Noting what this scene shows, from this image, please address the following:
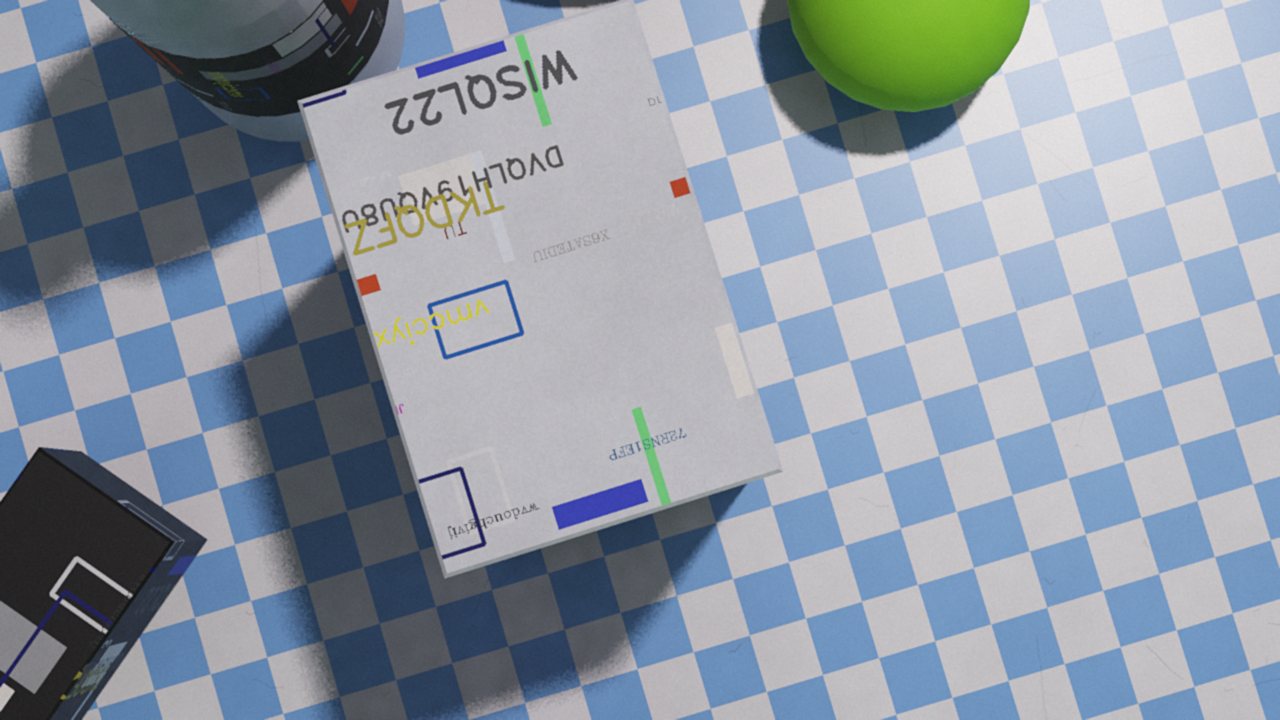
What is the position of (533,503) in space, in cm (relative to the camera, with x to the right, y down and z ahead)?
(-2.0, 2.7, 45.5)

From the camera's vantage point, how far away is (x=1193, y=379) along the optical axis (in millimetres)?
616

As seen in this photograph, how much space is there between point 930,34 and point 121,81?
0.693 feet

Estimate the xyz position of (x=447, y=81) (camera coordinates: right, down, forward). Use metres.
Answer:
(-0.037, -0.054, 0.460)

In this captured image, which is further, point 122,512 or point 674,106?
point 674,106

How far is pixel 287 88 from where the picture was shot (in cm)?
55.2

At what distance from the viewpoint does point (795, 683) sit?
0.612 m

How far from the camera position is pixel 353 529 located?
2.016 feet

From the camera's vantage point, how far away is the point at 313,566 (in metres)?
0.614

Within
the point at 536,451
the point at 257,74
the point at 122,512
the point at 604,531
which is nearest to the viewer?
the point at 536,451

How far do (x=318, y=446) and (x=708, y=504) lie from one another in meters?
0.102

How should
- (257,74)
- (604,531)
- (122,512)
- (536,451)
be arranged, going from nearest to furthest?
(536,451) → (257,74) → (122,512) → (604,531)

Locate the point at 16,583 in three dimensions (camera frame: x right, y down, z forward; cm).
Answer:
(-14.9, 5.3, 56.9)

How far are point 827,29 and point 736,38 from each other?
0.049m

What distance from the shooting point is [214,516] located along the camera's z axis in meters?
0.615

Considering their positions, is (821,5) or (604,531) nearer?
(821,5)

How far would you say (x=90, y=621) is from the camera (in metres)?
0.569

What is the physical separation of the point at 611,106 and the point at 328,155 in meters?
0.055

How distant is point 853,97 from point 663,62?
5.6cm

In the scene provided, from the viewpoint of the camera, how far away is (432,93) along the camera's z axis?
46.0 cm

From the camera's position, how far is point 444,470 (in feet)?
1.493

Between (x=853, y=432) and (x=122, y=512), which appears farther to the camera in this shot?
(x=853, y=432)

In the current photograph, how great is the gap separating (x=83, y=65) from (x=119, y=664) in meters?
0.156
